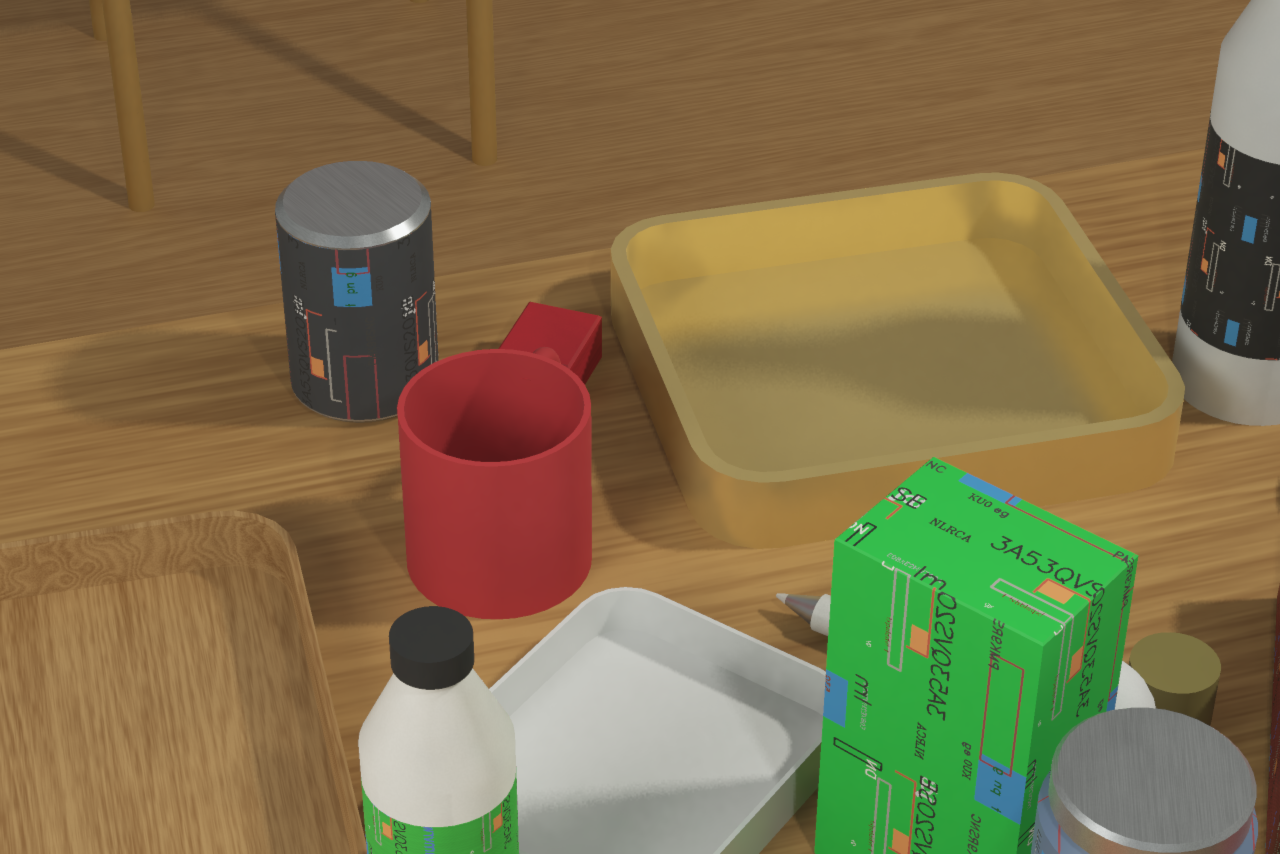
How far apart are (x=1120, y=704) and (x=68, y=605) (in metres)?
0.469

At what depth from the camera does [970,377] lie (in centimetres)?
136.8

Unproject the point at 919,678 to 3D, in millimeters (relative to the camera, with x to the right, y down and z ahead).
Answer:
(104, 94, 1018)

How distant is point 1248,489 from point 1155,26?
2.068 meters

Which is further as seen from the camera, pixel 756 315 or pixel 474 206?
pixel 474 206

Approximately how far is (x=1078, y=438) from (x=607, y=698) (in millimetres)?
261

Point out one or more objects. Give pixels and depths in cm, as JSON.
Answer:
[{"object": "cylinder", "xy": [1178, 673], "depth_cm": 115.8}, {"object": "mug", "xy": [497, 510], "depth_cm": 118.8}]

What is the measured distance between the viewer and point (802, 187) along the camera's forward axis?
299.4 cm

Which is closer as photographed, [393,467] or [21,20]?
[393,467]

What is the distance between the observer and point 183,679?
1191 mm

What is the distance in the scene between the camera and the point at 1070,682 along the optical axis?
3.289ft

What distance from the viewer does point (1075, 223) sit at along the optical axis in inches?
55.61

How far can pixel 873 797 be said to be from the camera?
1.071 m

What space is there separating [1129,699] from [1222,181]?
289mm

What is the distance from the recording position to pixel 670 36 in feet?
10.678

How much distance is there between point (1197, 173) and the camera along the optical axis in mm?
1525

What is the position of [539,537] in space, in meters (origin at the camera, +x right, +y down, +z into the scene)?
(-0.044, 0.049, 1.204)

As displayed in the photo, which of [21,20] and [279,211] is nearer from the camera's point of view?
[279,211]
